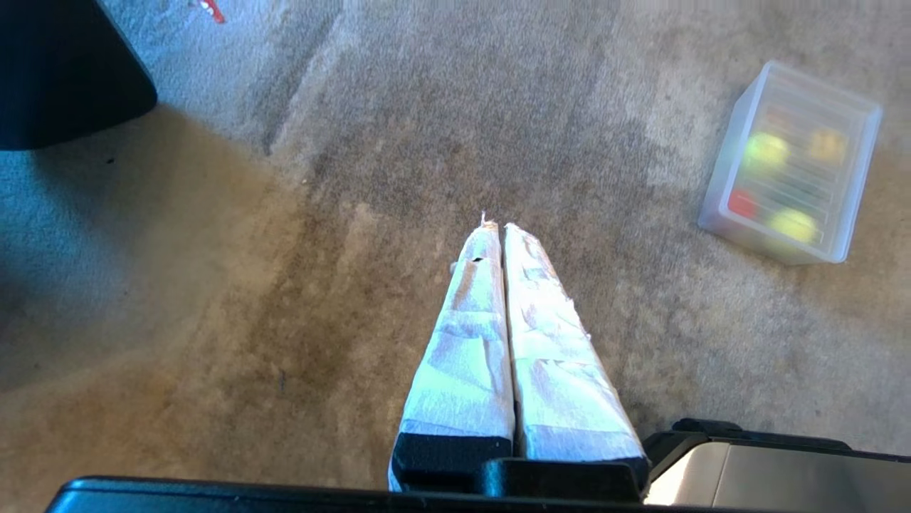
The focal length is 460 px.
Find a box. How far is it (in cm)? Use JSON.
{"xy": [719, 184], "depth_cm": 66.8}
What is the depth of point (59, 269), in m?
0.64
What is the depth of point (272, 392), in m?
0.62
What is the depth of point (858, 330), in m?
0.67
